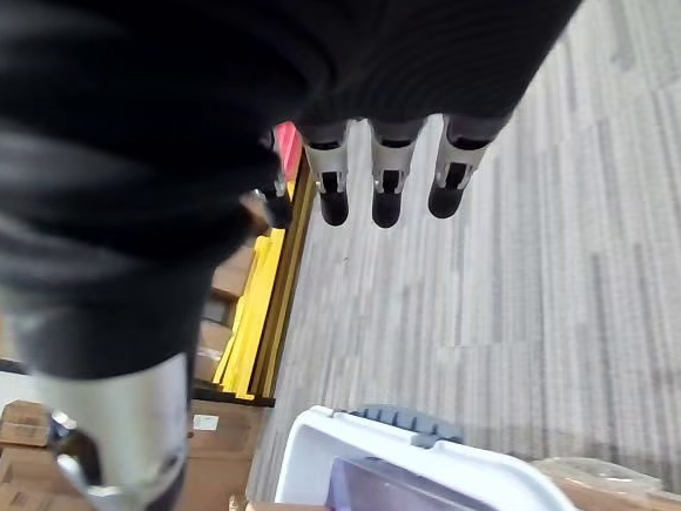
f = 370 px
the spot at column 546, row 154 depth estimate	72.0 centimetres.
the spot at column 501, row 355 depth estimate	67.2 centimetres.
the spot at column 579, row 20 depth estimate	73.2 centimetres.
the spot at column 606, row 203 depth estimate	59.4 centimetres.
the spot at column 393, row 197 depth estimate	17.0 centimetres.
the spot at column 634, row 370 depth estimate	49.3 centimetres.
